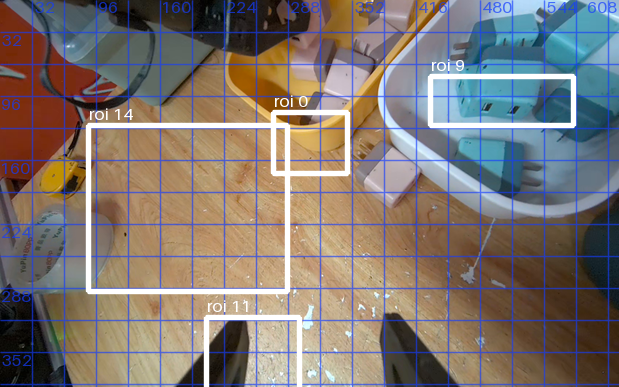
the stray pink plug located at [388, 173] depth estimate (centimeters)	22.0
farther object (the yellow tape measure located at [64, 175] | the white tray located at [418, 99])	yellow tape measure
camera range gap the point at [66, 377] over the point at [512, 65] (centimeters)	9.9
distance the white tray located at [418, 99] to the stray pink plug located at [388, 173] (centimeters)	9.4
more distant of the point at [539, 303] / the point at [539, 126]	point at [539, 126]
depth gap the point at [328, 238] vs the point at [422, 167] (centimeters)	3.3
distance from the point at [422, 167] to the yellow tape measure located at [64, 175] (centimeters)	47.7
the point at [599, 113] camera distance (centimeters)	18.2
